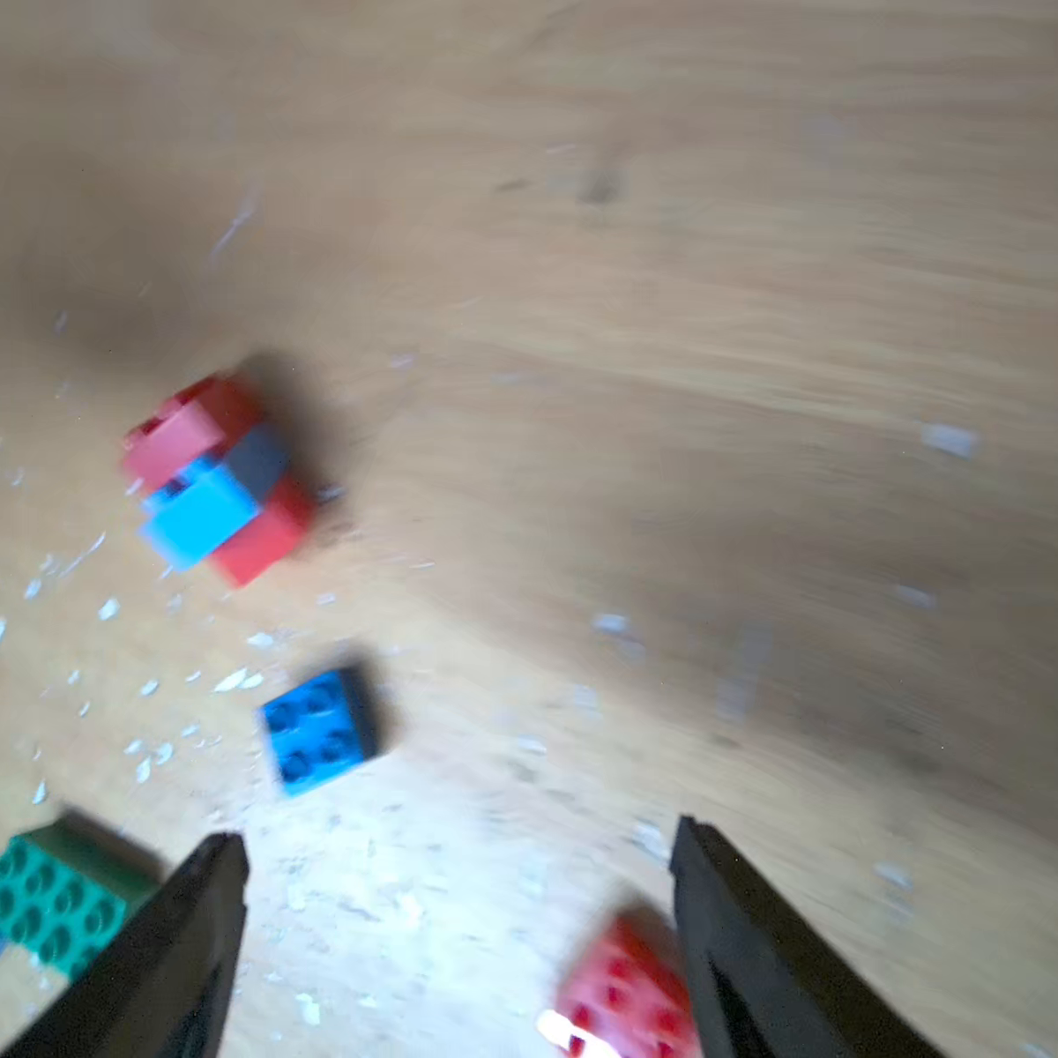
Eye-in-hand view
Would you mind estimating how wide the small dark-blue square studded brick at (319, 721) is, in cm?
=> 3.6 cm
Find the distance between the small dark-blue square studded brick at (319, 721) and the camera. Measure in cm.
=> 20.2 cm
